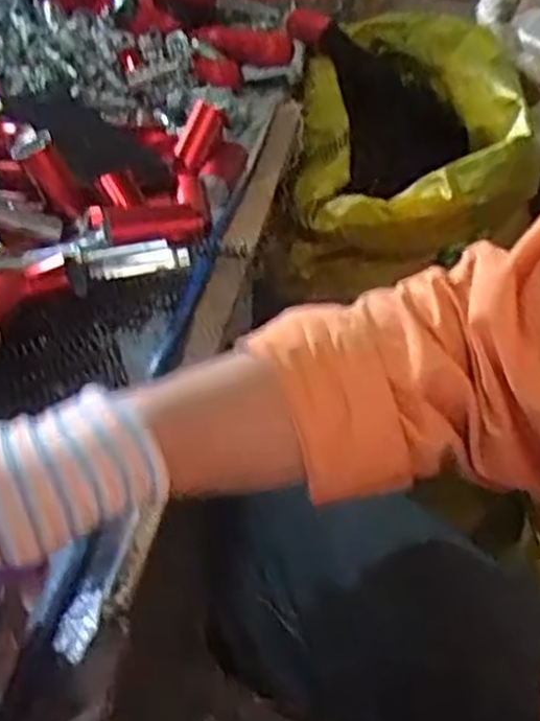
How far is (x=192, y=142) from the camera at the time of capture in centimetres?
66.6

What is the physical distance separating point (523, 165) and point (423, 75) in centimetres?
37.4

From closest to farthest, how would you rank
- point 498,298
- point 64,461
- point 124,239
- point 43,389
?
point 64,461
point 498,298
point 43,389
point 124,239

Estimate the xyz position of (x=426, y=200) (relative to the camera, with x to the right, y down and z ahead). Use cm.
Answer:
(13.2, -13.5, 68.5)

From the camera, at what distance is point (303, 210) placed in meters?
0.71

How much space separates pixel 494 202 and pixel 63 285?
388 mm

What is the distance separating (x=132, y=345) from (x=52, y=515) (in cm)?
22.9

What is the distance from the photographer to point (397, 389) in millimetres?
357

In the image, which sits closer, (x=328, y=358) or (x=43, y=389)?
(x=328, y=358)

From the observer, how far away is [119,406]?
1.056ft

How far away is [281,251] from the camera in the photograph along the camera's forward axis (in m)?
0.77

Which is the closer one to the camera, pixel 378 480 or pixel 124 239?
pixel 378 480

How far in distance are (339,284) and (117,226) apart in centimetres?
27.6

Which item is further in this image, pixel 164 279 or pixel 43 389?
pixel 164 279

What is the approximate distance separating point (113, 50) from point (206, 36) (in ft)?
0.46

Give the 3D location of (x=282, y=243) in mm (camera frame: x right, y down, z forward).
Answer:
(12, -111, 770)

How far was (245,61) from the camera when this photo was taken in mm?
870

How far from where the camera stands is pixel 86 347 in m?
0.49

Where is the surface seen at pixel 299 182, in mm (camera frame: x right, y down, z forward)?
(29, -176, 797)

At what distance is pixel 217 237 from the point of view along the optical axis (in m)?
0.59

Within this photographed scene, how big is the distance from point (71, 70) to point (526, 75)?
1.620 ft

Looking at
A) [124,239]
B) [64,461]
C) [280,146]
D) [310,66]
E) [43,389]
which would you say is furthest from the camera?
[310,66]

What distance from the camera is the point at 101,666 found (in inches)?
13.69
